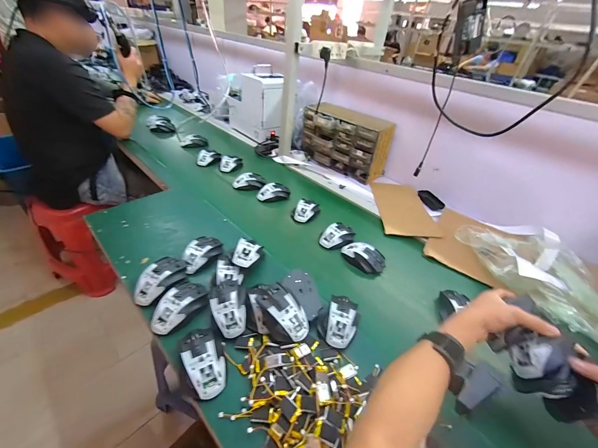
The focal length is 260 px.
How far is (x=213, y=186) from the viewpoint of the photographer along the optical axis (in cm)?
94.6

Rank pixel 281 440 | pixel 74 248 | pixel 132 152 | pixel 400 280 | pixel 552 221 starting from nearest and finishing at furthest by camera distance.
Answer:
pixel 281 440 → pixel 400 280 → pixel 552 221 → pixel 132 152 → pixel 74 248

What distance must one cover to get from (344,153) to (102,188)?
3.599 feet

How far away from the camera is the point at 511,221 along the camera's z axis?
1.122m

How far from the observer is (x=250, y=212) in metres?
0.851

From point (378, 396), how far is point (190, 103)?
1919 millimetres

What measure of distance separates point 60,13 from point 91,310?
1.381 m

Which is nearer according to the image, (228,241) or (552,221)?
(228,241)

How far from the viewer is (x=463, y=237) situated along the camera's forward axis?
32.65 inches

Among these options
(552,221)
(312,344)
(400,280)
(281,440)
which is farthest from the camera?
(552,221)

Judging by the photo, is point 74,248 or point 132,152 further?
point 74,248

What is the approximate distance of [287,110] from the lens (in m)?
1.040

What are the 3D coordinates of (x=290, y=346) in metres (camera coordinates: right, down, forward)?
(-0.015, 0.226, 0.482)

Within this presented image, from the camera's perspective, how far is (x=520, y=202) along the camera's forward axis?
104.3 centimetres

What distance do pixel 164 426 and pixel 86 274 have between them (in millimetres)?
801

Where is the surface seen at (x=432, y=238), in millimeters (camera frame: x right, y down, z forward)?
(407, 43, 800)

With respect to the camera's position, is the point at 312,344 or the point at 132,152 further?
the point at 132,152

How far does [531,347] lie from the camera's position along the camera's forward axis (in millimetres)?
390

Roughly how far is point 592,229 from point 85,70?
1.864 metres

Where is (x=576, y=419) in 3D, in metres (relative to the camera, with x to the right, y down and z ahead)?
(0.379, 0.268, 0.358)

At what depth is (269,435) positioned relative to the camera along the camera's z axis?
381 millimetres

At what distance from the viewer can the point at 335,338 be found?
0.496 meters

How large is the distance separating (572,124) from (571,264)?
0.473m
